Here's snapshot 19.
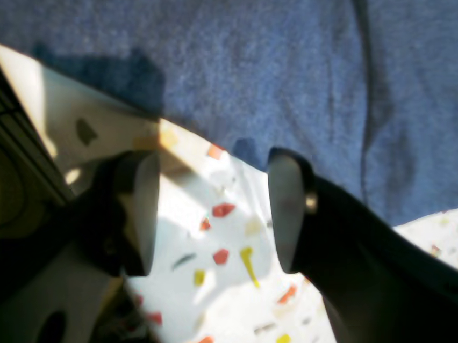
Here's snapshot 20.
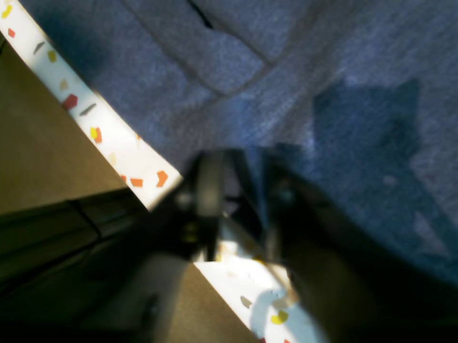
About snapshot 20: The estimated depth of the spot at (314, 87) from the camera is 4.9 inches.
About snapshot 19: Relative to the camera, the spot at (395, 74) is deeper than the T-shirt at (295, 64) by 1.2 inches.
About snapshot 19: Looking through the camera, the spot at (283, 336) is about 6.6 inches away.
